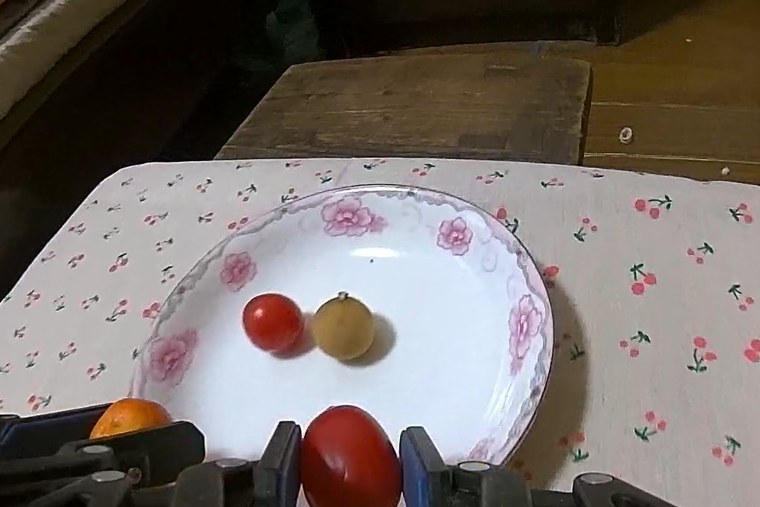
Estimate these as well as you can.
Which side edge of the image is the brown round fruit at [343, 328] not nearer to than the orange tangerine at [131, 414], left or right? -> left
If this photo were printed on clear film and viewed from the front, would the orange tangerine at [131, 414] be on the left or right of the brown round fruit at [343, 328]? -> left
